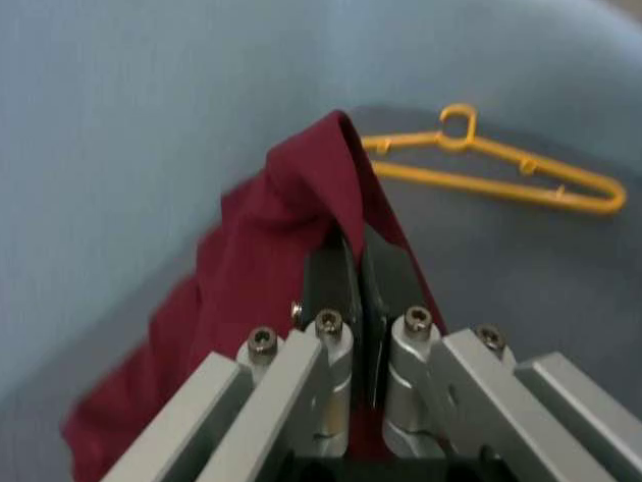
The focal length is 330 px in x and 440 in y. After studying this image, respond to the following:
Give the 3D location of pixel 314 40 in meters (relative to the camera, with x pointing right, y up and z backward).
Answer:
(-0.015, 0.308, -0.674)

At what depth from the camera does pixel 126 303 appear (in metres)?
0.509

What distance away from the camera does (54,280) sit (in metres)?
0.433

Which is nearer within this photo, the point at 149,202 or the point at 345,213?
the point at 345,213

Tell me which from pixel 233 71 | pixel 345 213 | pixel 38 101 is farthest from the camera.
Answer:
pixel 233 71

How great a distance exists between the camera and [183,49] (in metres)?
0.493

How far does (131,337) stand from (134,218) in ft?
0.440

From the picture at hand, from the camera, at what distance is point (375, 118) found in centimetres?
69.3

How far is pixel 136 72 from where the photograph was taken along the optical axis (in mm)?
452

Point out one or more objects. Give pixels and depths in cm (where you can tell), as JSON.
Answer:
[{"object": "yellow hanger", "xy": [493, 173]}, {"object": "red cloth", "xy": [334, 192], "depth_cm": 12.9}]

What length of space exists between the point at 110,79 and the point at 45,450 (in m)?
0.339

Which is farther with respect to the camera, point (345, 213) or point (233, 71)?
point (233, 71)

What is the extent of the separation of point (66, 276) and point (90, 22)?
0.251 m

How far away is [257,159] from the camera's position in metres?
0.637

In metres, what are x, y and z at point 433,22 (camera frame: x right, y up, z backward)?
(0.202, 0.294, -0.595)

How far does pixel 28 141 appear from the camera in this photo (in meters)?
0.383

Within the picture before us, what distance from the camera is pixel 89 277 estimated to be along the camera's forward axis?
0.463m

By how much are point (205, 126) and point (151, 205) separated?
0.423ft
